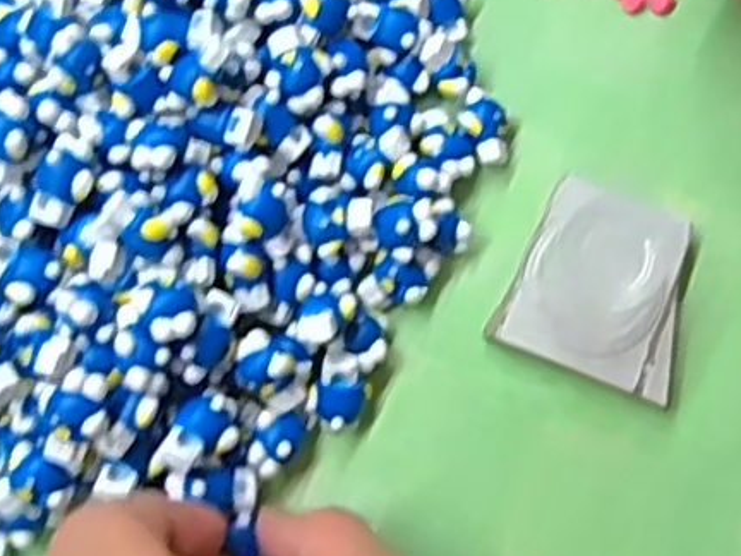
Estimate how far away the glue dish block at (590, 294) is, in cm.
28.1
